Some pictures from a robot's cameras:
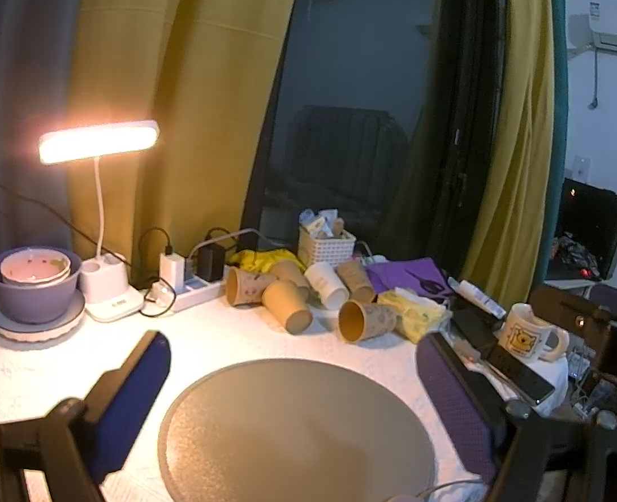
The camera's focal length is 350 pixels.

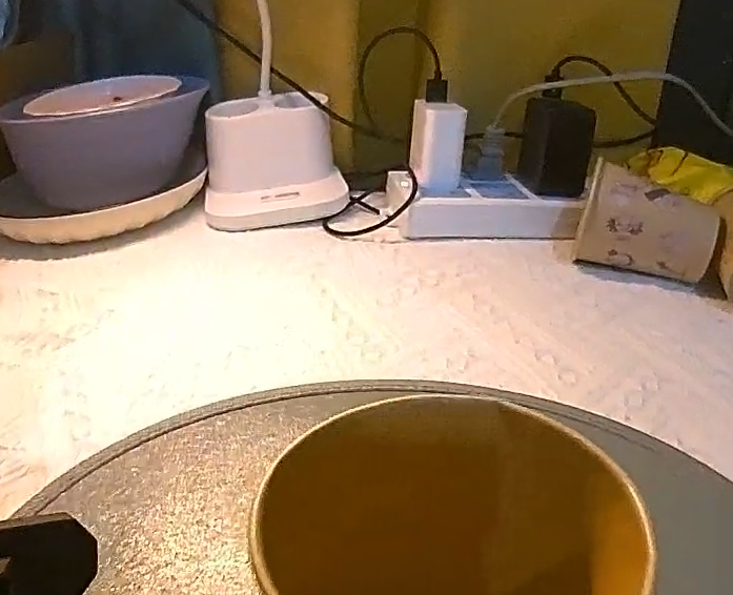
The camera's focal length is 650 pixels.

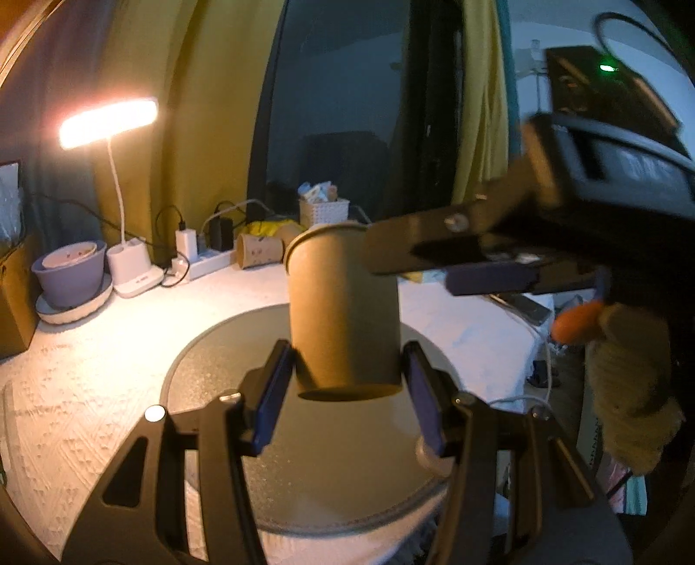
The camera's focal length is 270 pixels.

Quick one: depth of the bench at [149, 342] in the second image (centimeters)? 31.2 cm.
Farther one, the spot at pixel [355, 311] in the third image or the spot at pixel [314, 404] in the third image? The spot at pixel [314, 404] in the third image.
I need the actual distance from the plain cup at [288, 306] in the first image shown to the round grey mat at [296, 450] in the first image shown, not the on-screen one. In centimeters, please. 26.7 cm.
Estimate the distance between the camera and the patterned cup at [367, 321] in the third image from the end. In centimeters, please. 54.5 cm.
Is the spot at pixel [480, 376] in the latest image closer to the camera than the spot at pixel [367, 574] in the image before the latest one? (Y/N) N.
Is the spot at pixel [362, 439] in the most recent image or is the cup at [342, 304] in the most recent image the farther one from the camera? The spot at pixel [362, 439] in the most recent image.
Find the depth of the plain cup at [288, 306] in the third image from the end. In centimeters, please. 56.8 cm.
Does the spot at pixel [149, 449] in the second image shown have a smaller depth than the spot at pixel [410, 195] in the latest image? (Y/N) Y.
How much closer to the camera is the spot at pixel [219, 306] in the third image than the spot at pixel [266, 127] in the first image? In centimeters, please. 32.8 cm.
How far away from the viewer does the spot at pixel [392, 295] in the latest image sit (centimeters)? 12.7 cm.
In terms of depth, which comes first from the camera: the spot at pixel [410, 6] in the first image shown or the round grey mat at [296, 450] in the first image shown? The round grey mat at [296, 450] in the first image shown.
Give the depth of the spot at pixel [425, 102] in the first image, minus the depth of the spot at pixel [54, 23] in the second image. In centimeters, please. 70.9 cm.
